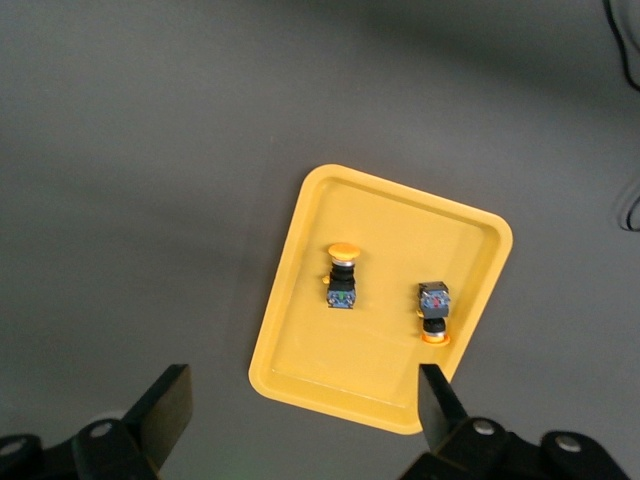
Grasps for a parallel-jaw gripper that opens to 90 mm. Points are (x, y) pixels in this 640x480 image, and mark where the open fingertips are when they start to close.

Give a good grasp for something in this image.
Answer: [[315, 271], [362, 274]]

